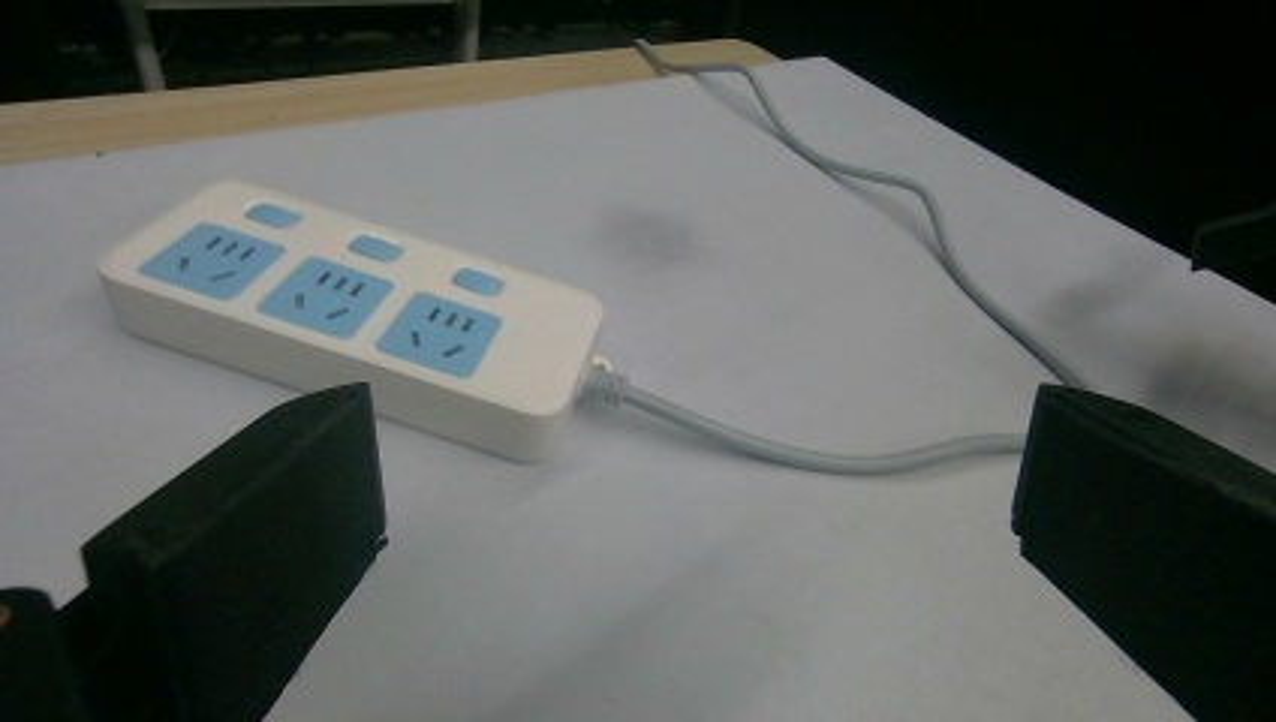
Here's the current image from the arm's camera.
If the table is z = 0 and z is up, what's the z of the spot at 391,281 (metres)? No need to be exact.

0.03 m.

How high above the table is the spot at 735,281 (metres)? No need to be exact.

0.00 m.

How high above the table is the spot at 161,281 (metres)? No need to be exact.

0.03 m.

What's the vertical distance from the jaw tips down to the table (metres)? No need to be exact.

0.12 m.

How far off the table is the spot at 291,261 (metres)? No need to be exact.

0.03 m.

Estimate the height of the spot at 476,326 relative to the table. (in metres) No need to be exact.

0.03 m.

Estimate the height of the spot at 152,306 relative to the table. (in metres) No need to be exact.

0.02 m.

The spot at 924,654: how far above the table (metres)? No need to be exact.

0.00 m.

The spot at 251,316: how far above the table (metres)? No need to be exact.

0.03 m.

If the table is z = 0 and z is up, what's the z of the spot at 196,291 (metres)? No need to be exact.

0.03 m.

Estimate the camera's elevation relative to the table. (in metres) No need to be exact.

0.20 m.

